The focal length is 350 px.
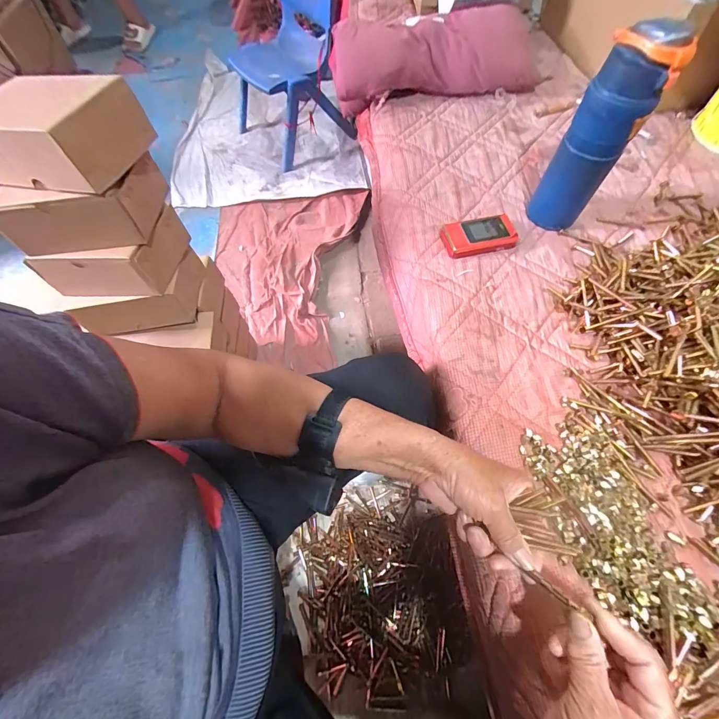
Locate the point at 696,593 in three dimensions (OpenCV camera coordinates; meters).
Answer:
(0.300, 0.208, 0.310)

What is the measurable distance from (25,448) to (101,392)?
5.1cm

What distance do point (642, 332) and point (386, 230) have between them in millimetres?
377

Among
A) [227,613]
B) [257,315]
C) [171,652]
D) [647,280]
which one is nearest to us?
[171,652]

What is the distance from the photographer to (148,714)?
0.780 ft

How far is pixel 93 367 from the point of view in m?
0.24

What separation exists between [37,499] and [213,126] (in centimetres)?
151.3

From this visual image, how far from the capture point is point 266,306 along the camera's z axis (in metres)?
1.01

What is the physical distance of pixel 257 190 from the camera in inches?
46.19

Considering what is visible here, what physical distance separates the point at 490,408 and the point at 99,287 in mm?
588

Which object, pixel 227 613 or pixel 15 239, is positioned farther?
pixel 15 239

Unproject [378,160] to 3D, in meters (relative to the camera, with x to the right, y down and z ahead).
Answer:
(0.035, -0.363, 0.636)

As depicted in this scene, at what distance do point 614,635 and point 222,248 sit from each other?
1.16 meters

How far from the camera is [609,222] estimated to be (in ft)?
1.76

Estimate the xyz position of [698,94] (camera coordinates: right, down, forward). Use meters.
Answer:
(0.616, -0.481, 0.632)

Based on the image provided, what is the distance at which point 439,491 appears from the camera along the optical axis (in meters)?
0.32

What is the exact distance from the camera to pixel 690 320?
1.248 feet

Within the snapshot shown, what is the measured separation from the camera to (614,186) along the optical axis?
574mm

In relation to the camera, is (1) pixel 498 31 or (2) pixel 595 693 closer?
(2) pixel 595 693

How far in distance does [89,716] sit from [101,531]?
0.10 meters

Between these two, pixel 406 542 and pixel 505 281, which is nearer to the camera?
pixel 505 281

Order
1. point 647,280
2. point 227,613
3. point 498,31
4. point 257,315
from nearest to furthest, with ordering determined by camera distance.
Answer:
point 227,613 < point 647,280 < point 498,31 < point 257,315

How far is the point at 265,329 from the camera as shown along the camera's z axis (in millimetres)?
984
